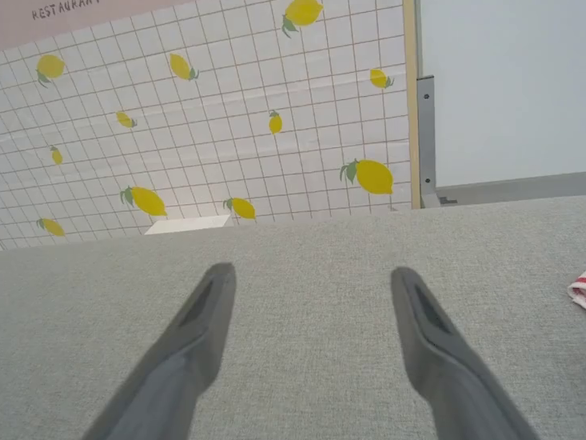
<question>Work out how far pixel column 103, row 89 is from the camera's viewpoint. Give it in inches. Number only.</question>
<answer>36.9</answer>
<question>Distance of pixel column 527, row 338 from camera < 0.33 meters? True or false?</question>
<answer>true</answer>
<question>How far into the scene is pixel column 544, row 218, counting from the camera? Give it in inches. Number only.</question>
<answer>14.0</answer>
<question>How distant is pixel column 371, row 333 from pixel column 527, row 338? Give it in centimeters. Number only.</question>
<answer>9.3</answer>
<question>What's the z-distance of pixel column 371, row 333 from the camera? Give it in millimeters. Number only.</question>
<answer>258</answer>
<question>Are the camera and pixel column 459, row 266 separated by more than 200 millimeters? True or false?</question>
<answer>true</answer>
